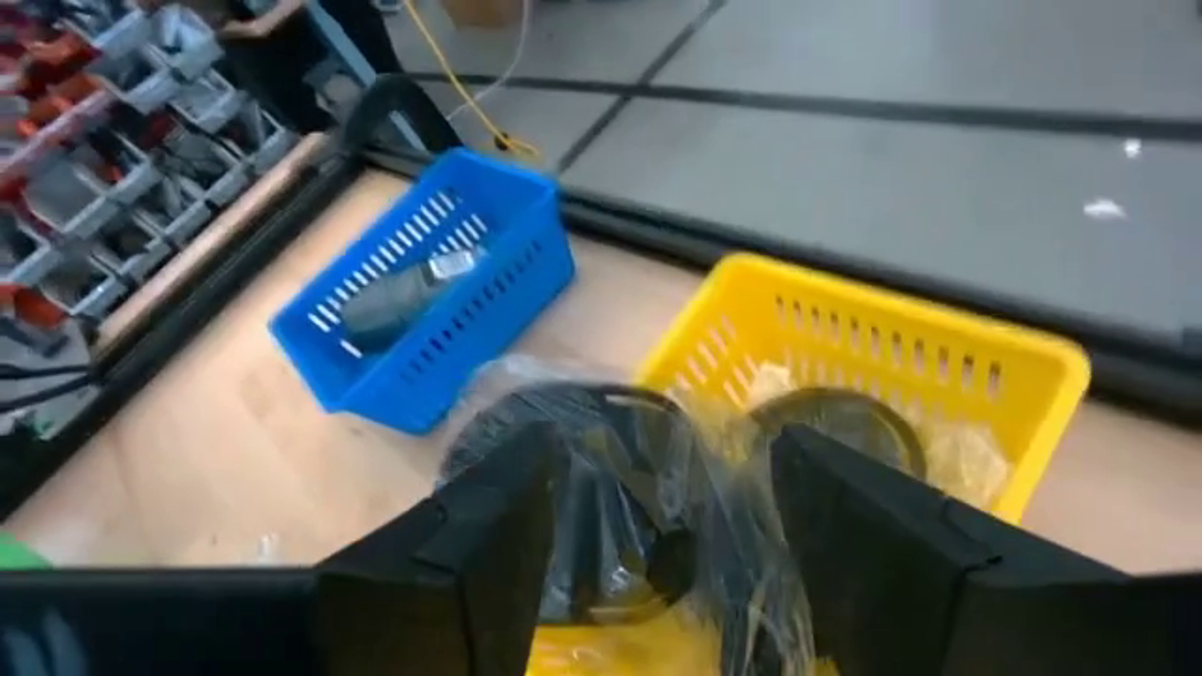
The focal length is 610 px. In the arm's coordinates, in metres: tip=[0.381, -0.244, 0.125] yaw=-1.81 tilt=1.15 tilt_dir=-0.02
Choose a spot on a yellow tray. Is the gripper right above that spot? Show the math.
Yellow tray: pixel (953, 365)
Where the gripper would land: (808, 641)
Error right in the image ≈ 0.065 m
Error up in the image ≈ 0.058 m
Image right, in the arm's axes = (cos(yaw), sin(yaw)) = (cos(-1.81), sin(-1.81)) = (-0.237, -0.972)
Image up, in the arm's axes = (-sin(yaw), cos(yaw)) = (0.972, -0.237)
Move = error right · image right + error up · image up = 0.065 · (-0.237, -0.972) + 0.058 · (0.972, -0.237) = (0.041, -0.077) m
Goal = tip + move = (0.381, -0.244) + (0.041, -0.077) = (0.422, -0.321) m
Length of the move = √(0.041² + (-0.077)²) = 0.087 m
Lined up (within 0.02 m)? 0.087 ≥ 0.02, so no
